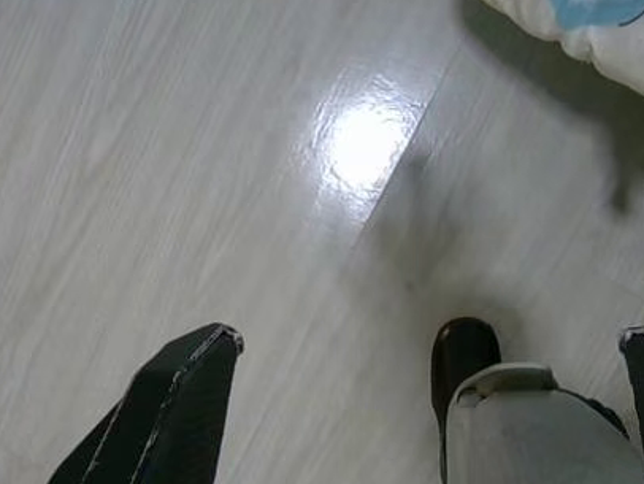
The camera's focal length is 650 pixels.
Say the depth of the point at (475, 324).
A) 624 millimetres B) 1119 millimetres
A
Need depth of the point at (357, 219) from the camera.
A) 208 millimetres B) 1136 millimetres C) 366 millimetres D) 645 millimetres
D
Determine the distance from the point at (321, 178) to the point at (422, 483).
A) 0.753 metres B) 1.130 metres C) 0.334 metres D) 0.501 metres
C
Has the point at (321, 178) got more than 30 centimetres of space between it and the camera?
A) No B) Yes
B
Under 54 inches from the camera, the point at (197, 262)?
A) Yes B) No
A
